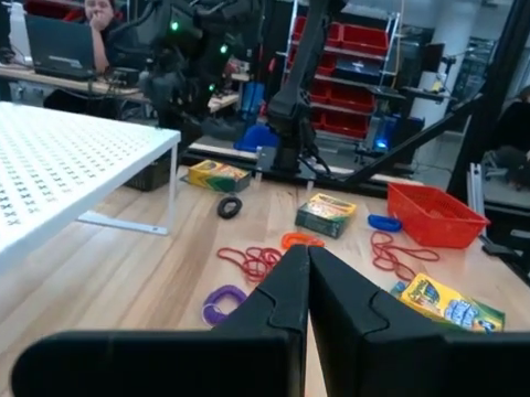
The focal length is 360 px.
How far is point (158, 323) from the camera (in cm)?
32.6
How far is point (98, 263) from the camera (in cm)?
39.4
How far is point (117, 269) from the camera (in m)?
0.39
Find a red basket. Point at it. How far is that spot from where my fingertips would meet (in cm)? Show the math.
Where the fingertips would meet: at (308, 264), depth ≈ 11.0 cm
Red basket: at (443, 225), depth ≈ 55.1 cm
Ahead = object depth − fingertip depth = 55.1 − 11.0 = 44.1 cm
Right of the fingertips ≈ 24.9 cm
Down from the fingertips ≈ 1.8 cm
Distance = √(ahead² + right² + down²) = √(44.1² + 24.9² + 1.8²) = 50.7 cm
